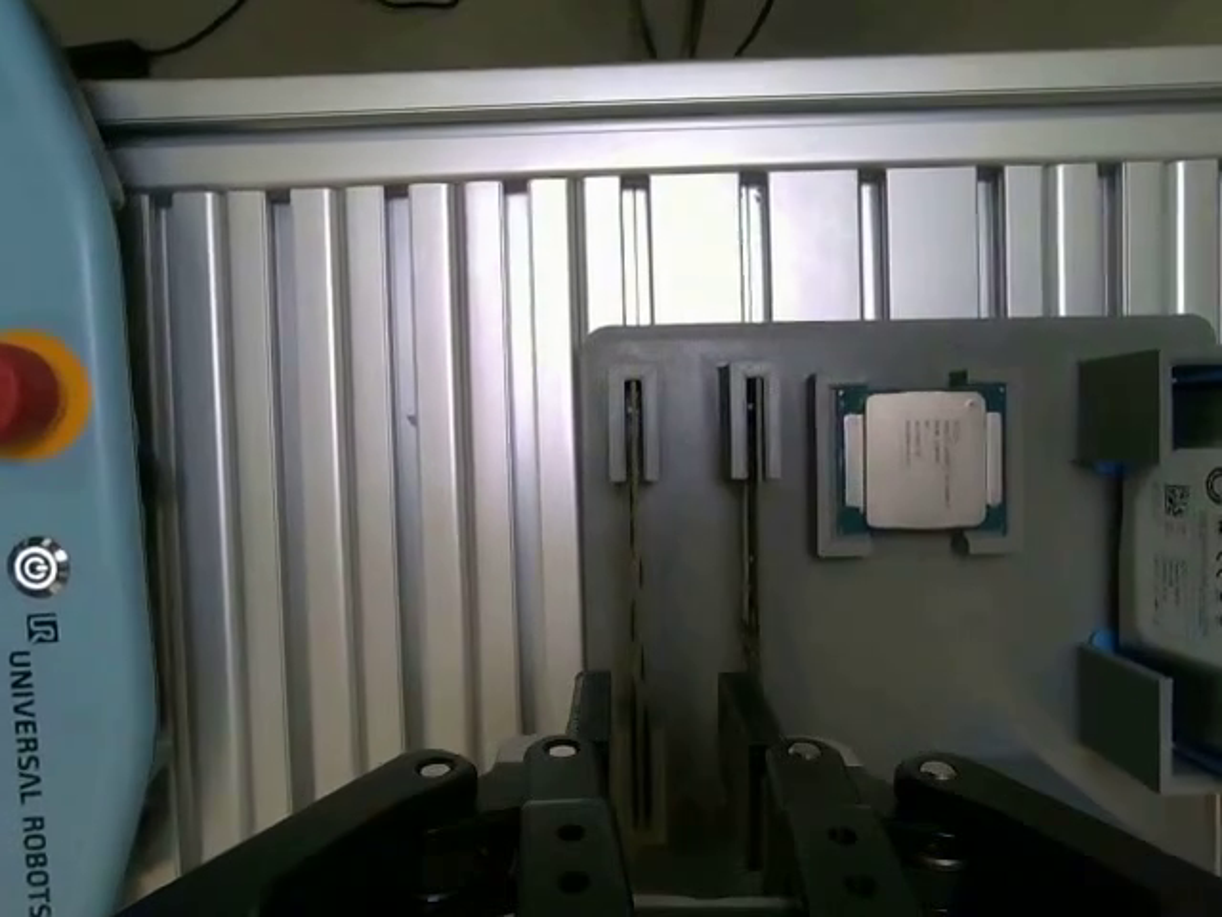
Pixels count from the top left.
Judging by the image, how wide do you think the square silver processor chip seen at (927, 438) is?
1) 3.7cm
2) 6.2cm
1
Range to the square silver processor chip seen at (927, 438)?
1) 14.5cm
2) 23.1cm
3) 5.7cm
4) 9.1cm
2
